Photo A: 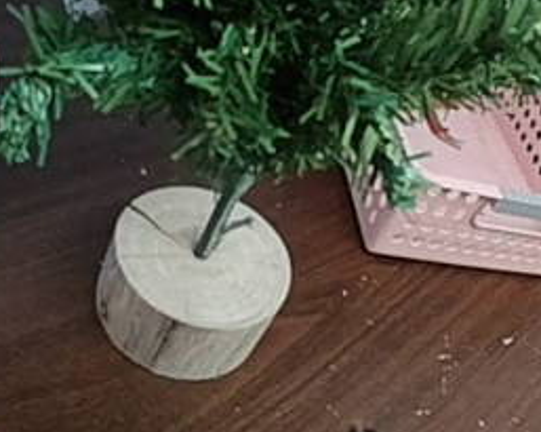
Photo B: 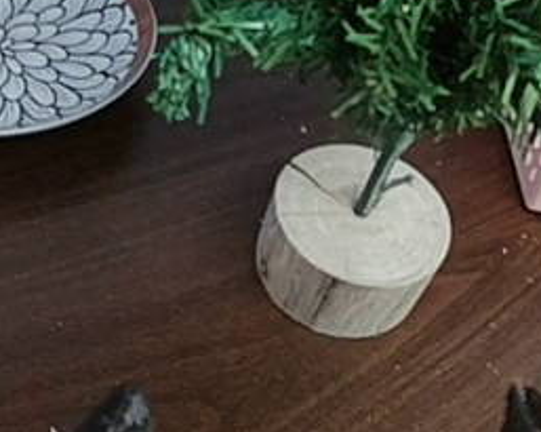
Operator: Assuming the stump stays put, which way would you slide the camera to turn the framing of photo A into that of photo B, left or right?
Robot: left
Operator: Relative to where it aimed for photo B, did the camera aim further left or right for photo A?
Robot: right
